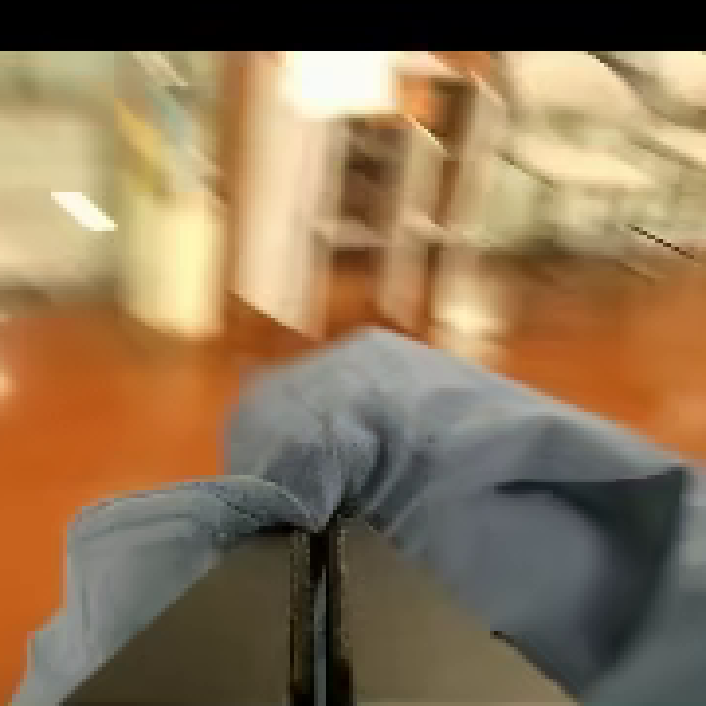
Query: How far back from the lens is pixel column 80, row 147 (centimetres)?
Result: Approx. 238.2 cm.
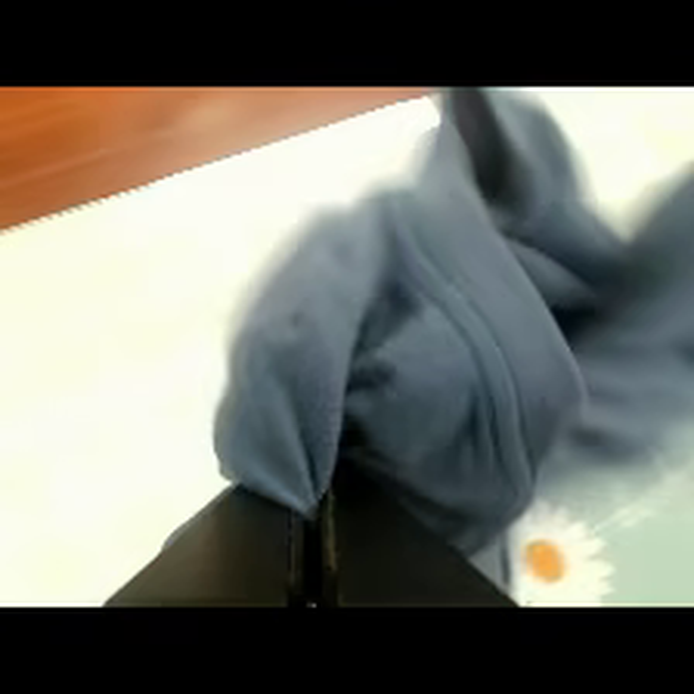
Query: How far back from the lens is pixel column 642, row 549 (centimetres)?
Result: Approx. 67.4 cm.
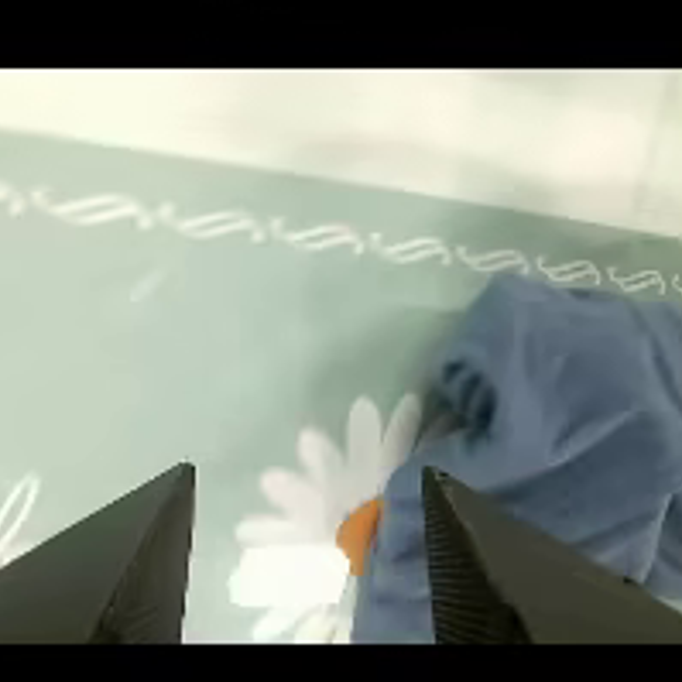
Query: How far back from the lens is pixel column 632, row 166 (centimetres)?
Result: Approx. 30.5 cm.
